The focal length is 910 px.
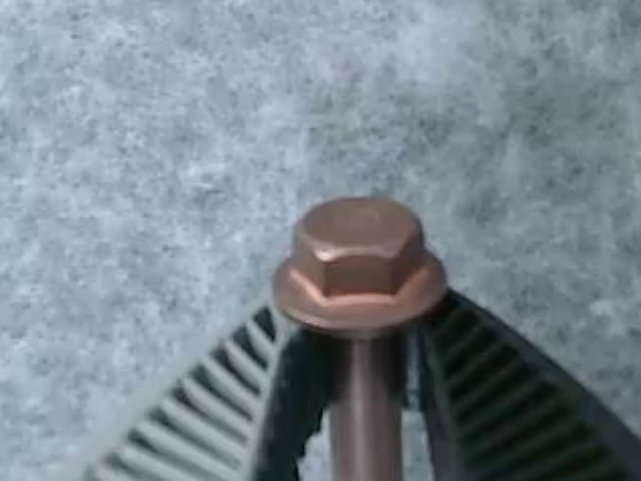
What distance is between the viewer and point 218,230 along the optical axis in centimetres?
14.6

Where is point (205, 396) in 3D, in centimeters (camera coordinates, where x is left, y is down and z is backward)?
(1.2, 1.7, -10.2)

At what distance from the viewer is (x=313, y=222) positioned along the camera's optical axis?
0.111 metres

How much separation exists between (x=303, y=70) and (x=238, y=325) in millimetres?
47

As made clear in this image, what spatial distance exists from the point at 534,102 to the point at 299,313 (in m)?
0.053

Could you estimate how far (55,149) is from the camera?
0.150 meters

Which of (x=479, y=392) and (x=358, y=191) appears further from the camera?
(x=358, y=191)

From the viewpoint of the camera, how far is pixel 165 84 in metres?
0.146

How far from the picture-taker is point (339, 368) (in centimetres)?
11.5

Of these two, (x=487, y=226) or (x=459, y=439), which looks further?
(x=487, y=226)

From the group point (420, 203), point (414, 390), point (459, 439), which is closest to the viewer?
point (459, 439)

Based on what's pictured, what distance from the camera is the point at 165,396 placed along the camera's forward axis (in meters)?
0.102

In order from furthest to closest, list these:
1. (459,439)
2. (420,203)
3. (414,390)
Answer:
(420,203) > (414,390) > (459,439)

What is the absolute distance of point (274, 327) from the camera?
0.115 meters

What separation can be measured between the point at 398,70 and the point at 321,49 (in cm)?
1.2

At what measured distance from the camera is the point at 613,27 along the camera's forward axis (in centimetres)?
13.4

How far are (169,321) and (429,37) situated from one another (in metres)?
0.060

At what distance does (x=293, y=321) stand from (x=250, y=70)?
0.160 feet

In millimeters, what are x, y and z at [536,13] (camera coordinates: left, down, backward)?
(-33, -35, -136)

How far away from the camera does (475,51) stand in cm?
13.8

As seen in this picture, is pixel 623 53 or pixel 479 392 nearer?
pixel 479 392

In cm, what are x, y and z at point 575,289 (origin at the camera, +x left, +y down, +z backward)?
(-3.9, 0.8, -13.6)
